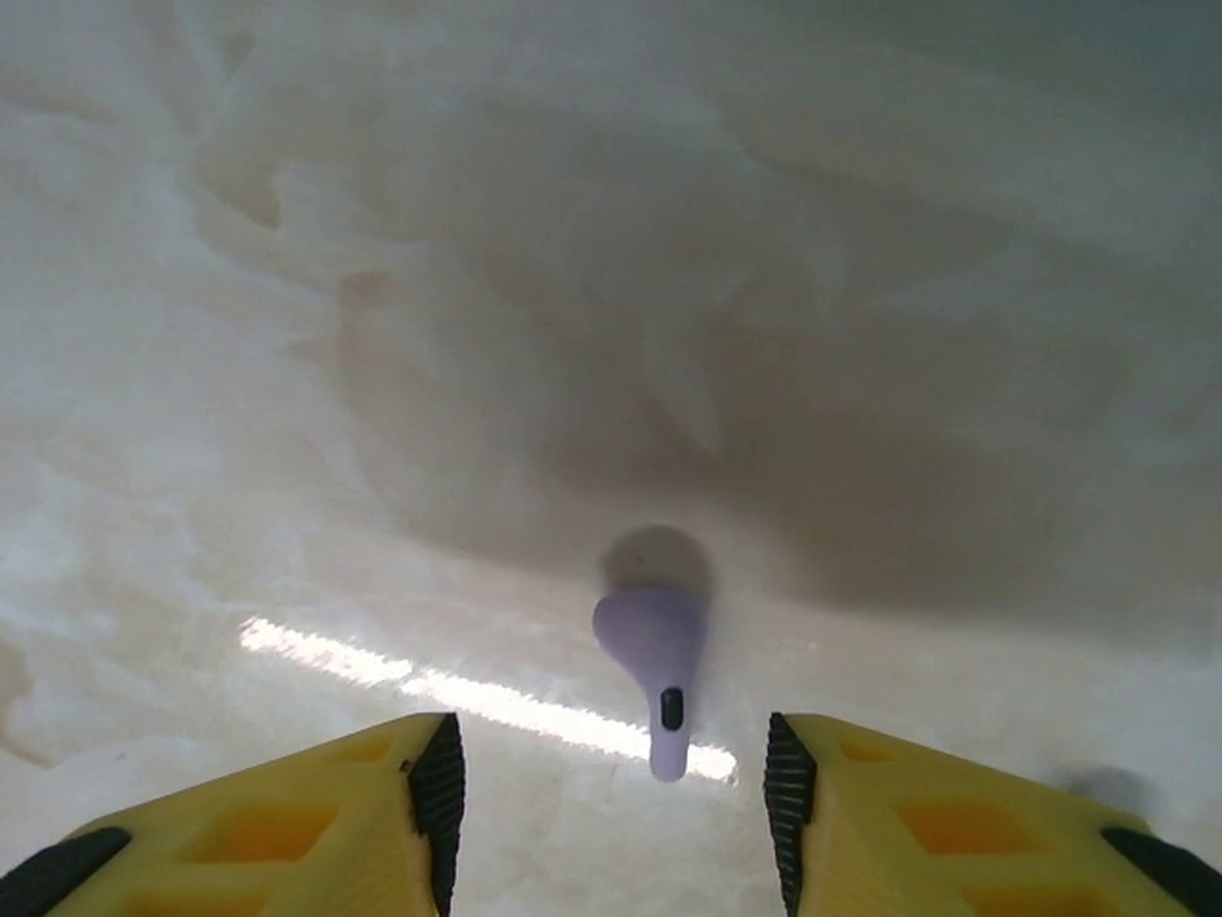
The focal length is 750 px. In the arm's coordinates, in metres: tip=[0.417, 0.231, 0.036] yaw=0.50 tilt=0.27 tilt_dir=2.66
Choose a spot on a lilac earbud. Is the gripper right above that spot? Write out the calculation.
Lilac earbud: at (650, 639)
Going straight down, the gripper lands at: (628, 698)
Error right in the image ≈ 0.003 m
Error up in the image ≈ 0.010 m
Image right, in the arm's axes = (cos(yaw), sin(yaw)) = (cos(0.50), sin(0.50)) = (0.878, 0.479)
Image up, in the arm's axes = (-sin(yaw), cos(yaw)) = (-0.479, 0.878)
Move = error right × image right + error up × image up = 0.003 × (0.878, 0.479) + 0.010 × (-0.479, 0.878) = (-0.002, 0.010) m
Goal = tip + move = (0.417, 0.231) + (-0.002, 0.010) = (0.415, 0.241) m
Length of the move = √((-0.002)² + 0.010²) = 0.010 m
Lined up (within 0.02 m)? 0.010 < 0.02, so yes
